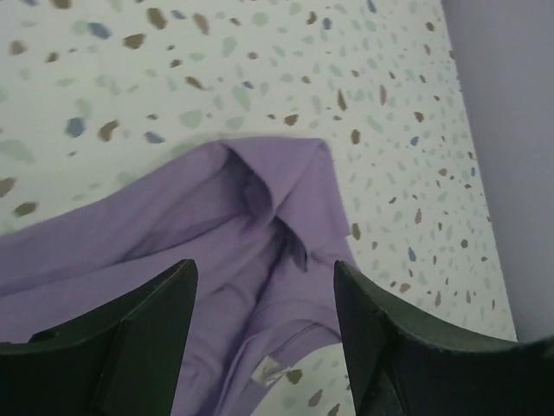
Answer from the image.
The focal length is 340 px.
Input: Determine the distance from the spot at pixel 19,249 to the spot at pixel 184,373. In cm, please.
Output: 15.7 cm
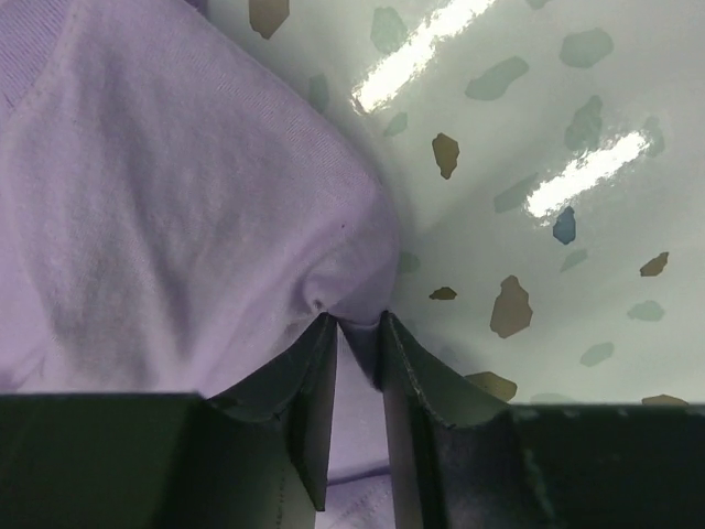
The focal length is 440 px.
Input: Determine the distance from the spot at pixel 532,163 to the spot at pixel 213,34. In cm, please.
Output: 9.6 cm
